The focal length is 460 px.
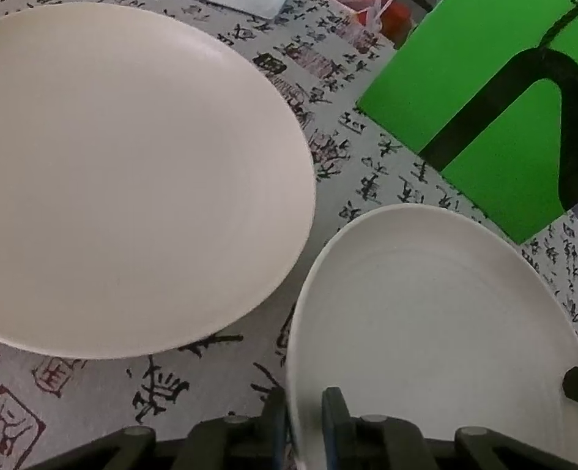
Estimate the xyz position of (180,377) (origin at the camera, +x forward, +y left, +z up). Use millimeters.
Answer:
(173, 44, -56)

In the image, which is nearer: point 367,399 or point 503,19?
point 367,399

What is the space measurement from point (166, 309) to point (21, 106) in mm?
136

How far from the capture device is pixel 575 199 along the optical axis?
0.995ft

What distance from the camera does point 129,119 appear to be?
232mm

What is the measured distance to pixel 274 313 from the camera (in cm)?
21.0

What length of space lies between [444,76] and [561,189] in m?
0.123

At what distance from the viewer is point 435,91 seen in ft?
1.004

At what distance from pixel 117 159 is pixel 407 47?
0.208m

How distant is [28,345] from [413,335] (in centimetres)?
17.2

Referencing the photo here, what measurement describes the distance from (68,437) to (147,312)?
6.1 cm

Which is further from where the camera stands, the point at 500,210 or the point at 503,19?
the point at 500,210

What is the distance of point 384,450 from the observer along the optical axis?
0.280 ft

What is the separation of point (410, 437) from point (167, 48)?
0.784ft

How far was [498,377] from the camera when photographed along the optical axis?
22.5 centimetres

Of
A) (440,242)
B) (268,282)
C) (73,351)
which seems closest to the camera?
(73,351)

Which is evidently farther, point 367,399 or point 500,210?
point 500,210

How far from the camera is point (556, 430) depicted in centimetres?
21.0

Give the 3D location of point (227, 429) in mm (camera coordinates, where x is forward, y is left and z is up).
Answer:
(92, 14, -42)

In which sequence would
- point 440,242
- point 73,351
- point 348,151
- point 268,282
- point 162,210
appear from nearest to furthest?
point 73,351 → point 268,282 → point 162,210 → point 440,242 → point 348,151

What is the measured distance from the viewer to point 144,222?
204mm

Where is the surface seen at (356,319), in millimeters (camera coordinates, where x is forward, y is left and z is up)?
(201, -30, -37)

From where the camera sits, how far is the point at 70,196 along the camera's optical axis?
0.635 ft
